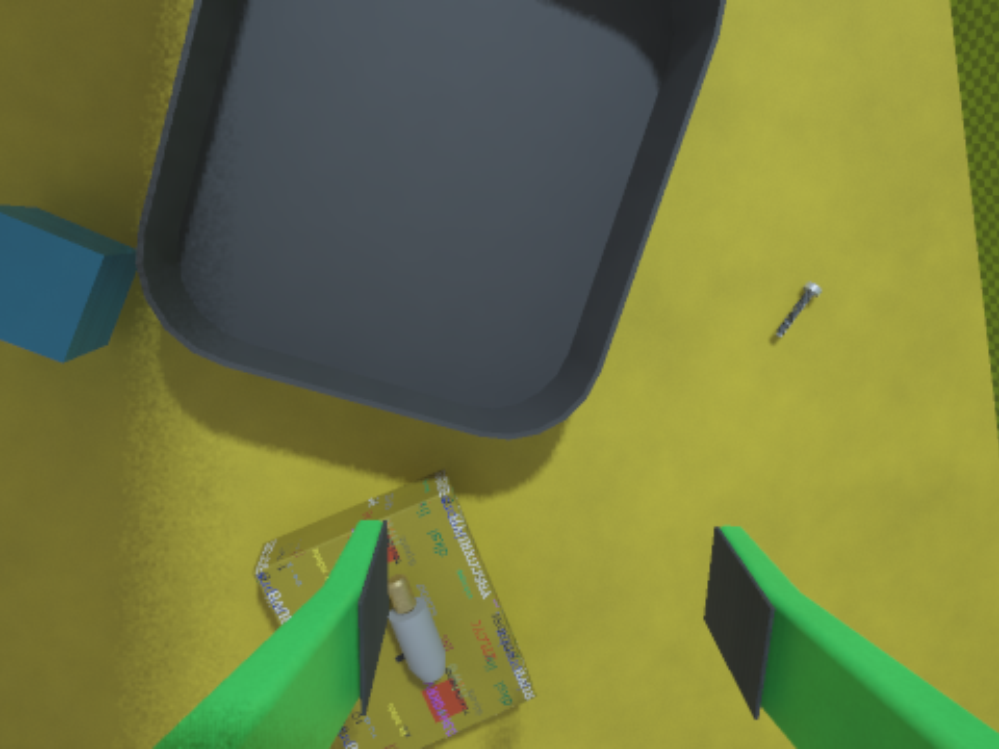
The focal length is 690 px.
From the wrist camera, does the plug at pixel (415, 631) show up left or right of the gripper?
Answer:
left
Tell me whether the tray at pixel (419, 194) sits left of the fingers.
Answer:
yep
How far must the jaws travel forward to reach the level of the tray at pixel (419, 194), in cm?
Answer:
15.3
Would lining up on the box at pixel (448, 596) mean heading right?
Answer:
nope
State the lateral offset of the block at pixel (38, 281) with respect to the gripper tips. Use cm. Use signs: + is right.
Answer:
-15.6
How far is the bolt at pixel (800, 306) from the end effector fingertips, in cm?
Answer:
21.4
